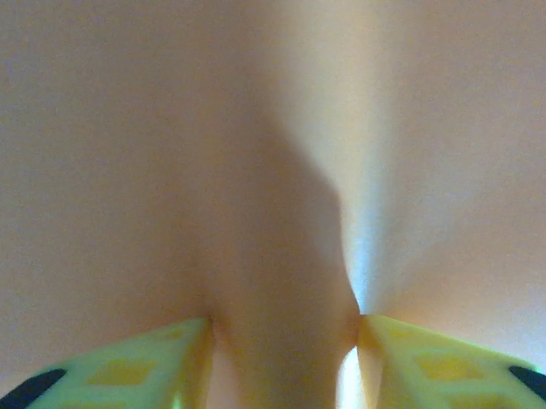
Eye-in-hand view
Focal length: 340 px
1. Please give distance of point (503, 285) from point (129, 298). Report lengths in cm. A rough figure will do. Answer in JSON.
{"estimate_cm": 10}
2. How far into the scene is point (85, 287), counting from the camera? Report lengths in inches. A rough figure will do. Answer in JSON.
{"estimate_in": 3}
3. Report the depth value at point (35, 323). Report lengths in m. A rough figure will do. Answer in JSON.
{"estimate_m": 0.09}
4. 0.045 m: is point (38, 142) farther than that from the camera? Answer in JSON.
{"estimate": true}
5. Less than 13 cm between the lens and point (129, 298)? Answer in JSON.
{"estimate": true}
